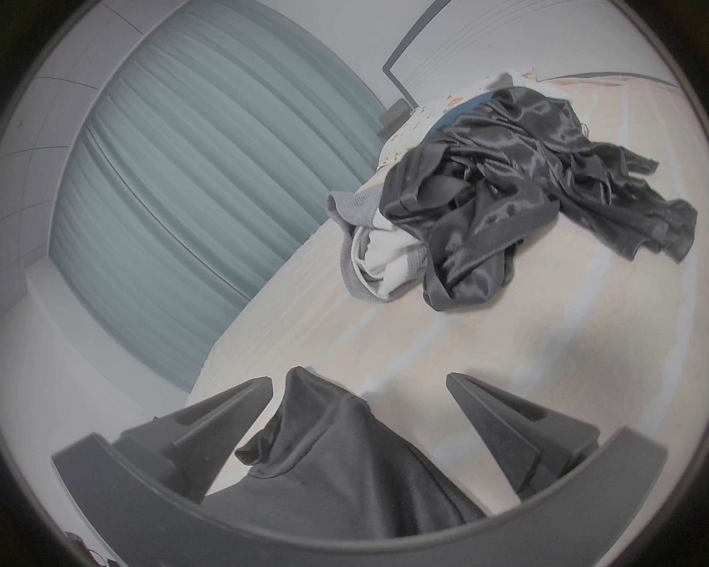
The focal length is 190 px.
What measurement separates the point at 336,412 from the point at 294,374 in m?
0.081

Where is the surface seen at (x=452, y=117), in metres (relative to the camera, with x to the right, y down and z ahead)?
(0.138, -0.231, 0.194)

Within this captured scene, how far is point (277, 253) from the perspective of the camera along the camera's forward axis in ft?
4.287

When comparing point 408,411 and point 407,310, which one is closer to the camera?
point 408,411

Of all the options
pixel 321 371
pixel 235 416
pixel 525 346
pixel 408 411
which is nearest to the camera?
pixel 235 416

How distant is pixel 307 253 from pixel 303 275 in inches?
8.09

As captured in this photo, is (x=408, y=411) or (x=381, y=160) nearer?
(x=408, y=411)

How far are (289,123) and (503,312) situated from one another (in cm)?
146.1

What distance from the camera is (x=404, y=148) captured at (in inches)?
25.50

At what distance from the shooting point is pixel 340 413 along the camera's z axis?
5.19 inches

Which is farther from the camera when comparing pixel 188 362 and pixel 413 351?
pixel 188 362

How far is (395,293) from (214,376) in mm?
745

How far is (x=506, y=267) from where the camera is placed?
11.9 centimetres

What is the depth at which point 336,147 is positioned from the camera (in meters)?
1.115

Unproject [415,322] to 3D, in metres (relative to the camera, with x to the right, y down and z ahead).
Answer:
(0.054, 0.034, 0.162)

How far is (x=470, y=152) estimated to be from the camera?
0.136 metres

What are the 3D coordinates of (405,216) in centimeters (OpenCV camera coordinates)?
(4.1, -5.4, 14.3)

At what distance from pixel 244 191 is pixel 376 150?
97.0 cm

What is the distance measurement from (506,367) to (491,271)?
6.1 cm

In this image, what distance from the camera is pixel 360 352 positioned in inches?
7.24

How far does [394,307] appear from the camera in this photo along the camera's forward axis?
0.636 ft

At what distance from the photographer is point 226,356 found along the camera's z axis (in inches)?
23.97

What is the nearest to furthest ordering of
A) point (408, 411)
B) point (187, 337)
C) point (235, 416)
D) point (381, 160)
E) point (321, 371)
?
point (235, 416) → point (408, 411) → point (321, 371) → point (381, 160) → point (187, 337)
